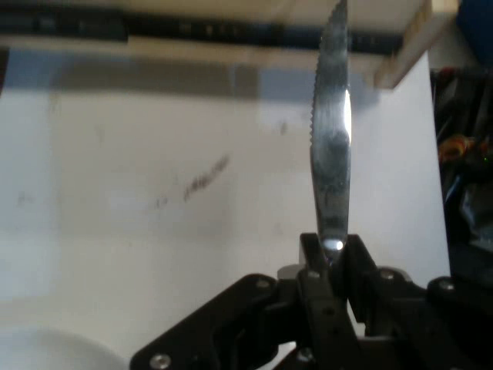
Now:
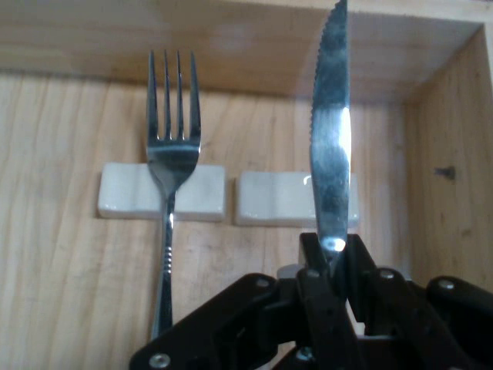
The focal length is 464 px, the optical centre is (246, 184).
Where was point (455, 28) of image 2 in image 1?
out of view
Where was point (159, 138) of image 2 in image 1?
out of view
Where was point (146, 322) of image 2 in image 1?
out of view
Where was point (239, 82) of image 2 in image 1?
out of view
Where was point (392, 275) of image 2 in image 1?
on the gripper
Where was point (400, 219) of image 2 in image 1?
out of view
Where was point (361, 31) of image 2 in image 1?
out of view
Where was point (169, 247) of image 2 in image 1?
out of view
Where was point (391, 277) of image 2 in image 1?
on the gripper
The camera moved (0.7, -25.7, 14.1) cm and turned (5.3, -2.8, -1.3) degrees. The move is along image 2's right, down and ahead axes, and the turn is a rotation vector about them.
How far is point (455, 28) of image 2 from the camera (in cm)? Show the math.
Same point in image 1: out of view, so can't triangulate
Depth ≈ 25.9 cm
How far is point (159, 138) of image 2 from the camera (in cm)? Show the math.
Same point in image 1: out of view, so can't triangulate
Depth ≈ 28.0 cm
